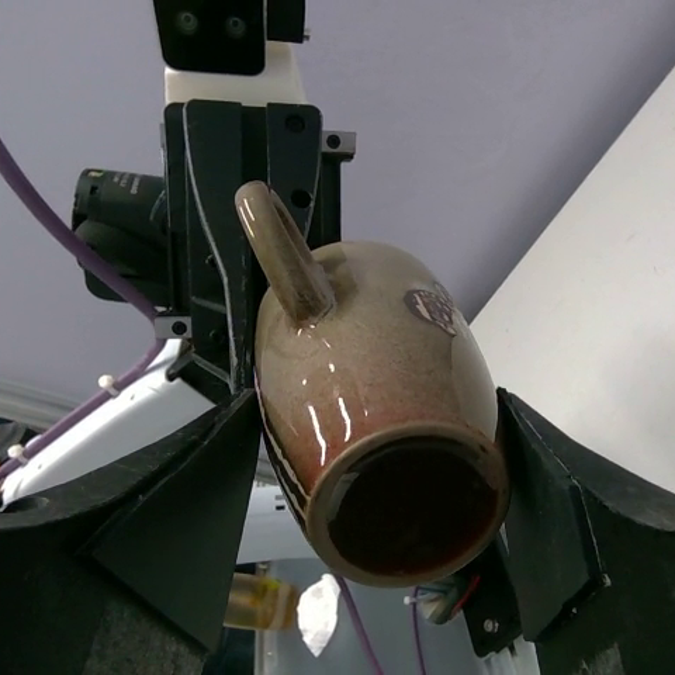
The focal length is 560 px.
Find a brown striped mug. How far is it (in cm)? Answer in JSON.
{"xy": [376, 386], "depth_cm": 11.1}
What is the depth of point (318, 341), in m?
0.125
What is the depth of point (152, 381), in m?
0.356
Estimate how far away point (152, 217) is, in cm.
27.6
